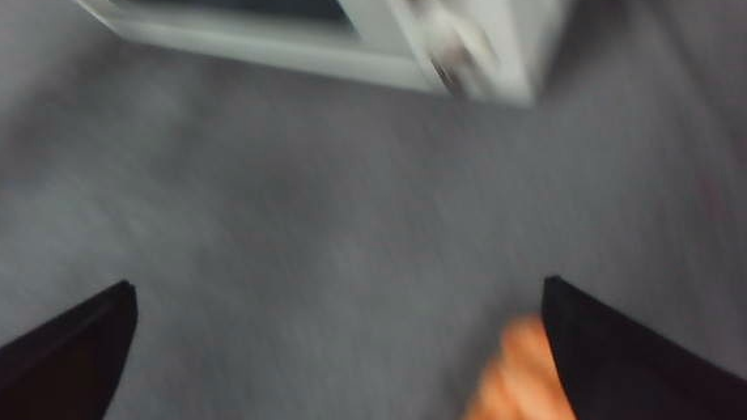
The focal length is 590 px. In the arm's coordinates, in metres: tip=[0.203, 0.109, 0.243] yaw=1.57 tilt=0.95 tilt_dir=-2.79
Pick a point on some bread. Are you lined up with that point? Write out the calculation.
Bread: pixel (517, 410)
Going straight down, the gripper lands at: (507, 398)
Offset right in the image ~ 0.004 m
Offset up in the image ~ -0.005 m
Image right, in the arm's axes = (cos(yaw), sin(yaw)) = (cos(1.57), sin(1.57)) = (0.001, 1.000)
Image up, in the arm's axes = (-sin(yaw), cos(yaw)) = (-1.000, 0.001)
Move = offset right * image right + offset up * image up = 0.004 * (0.001, 1.000) + (-0.005) * (-1.000, 0.001) = (0.005, 0.004) m
Goal = tip + move = (0.203, 0.109) + (0.005, 0.004) = (0.208, 0.113) m
Length of the move = sqrt(0.005**2 + 0.004**2) = 0.006 m
Lined up (within 0.02 m)? 0.006 < 0.02, so yes
